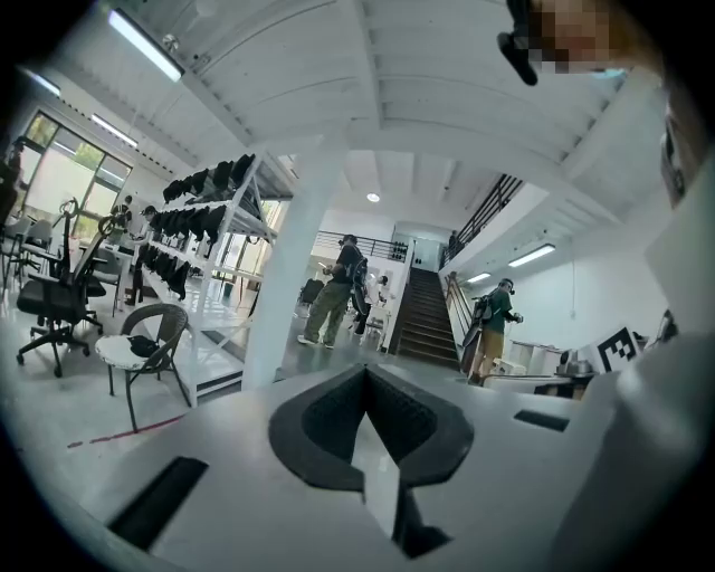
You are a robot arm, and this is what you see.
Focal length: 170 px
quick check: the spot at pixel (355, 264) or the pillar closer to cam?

pillar

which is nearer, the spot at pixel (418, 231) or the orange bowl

Not in this picture

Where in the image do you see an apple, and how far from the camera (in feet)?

Not in this picture

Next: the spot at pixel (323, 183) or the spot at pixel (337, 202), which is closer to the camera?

spot at pixel (323, 183)

